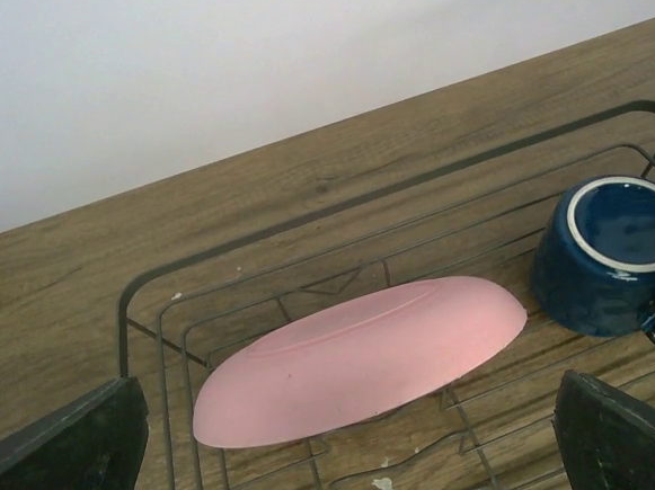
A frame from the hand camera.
> To get the mug over to the pink plate at x=363, y=356, would it have to go right or left in the image?
left
> I need the dish rack at x=484, y=232 at the mug. Do I move it left or right in the picture?
right
> In the image, is the dish rack at x=484, y=232 up or down from the pink plate at x=363, y=356?
up
> Is the mug farther from or closer to the camera than the dish rack at x=484, y=232? State which.
closer
> Down or up: in the picture, where is the pink plate at x=363, y=356 compared with the mug?
down
> Is the mug farther from the camera than the pink plate at x=363, y=356? Answer farther if so, closer if not.
farther
